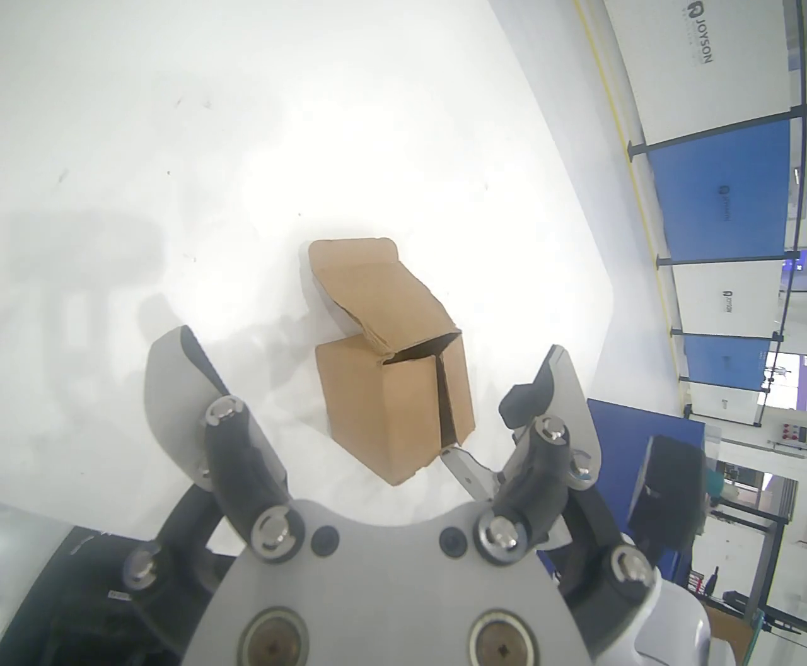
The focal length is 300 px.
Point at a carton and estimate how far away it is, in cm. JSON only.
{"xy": [390, 403], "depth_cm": 18.1}
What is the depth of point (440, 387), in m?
0.21
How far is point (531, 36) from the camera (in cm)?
161.5
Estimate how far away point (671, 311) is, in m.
3.70
